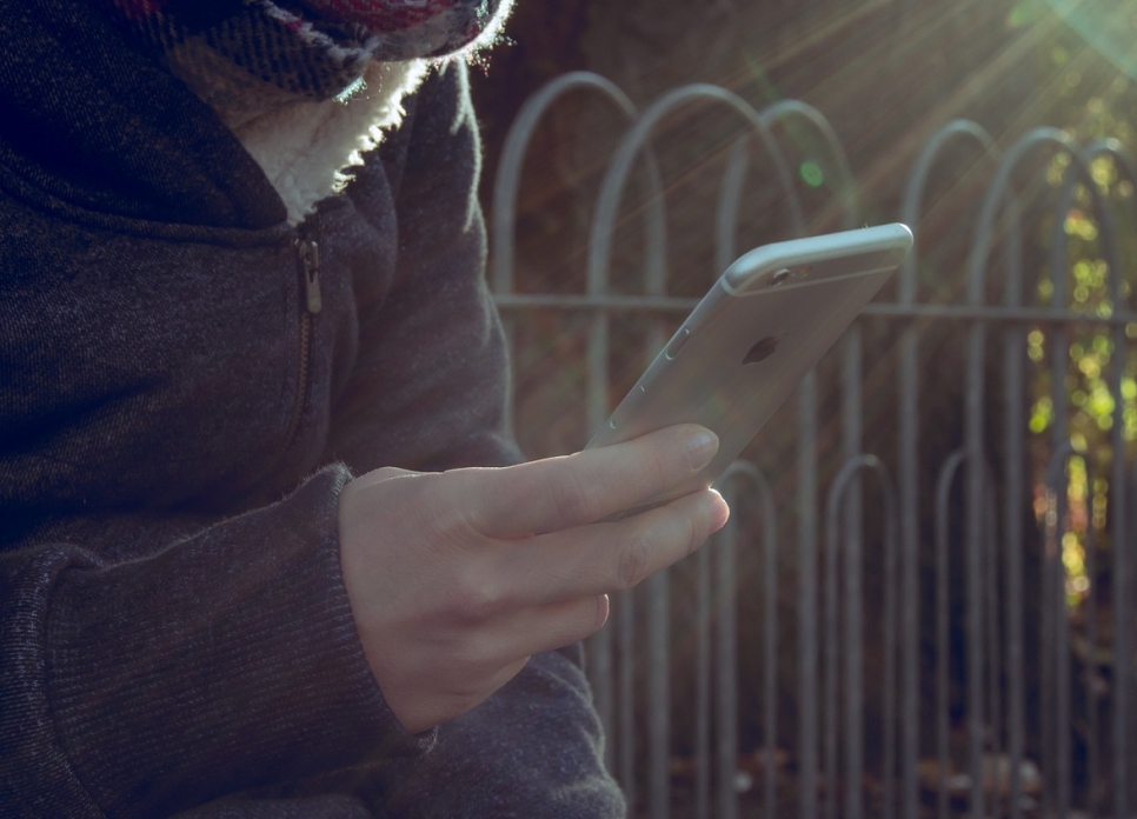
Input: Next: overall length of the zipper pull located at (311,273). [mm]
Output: 26 millimetres.
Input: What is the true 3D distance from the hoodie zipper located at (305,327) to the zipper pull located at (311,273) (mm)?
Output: 19 millimetres.
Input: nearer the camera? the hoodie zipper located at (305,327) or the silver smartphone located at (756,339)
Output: The silver smartphone.
